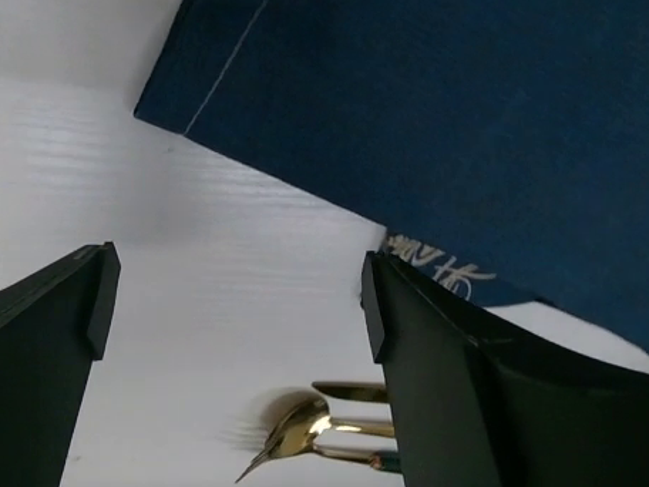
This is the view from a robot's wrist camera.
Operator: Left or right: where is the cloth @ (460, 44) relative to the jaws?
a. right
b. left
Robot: a
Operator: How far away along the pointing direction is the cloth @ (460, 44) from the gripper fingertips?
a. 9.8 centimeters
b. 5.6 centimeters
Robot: a
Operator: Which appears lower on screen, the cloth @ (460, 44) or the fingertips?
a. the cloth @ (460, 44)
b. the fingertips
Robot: b
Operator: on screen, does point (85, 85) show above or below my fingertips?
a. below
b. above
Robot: b
